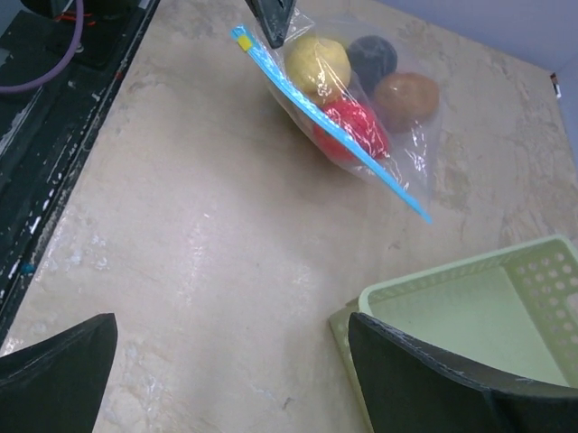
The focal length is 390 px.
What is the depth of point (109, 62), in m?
0.475
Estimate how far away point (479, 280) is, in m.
0.479
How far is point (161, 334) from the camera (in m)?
0.361
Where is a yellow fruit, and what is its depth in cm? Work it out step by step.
Position in the image: (317, 65)
Edge pixels: (294, 41), (343, 90)
Size in the image = √((343 − 294)² + (90 − 41)²) = 69 px
Real size ≈ 7.8 cm
Distance = focal length × real size ÷ size in the image = 390 × 7.8 ÷ 69 = 44.1 cm
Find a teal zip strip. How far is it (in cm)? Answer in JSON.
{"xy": [243, 36], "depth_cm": 36.5}
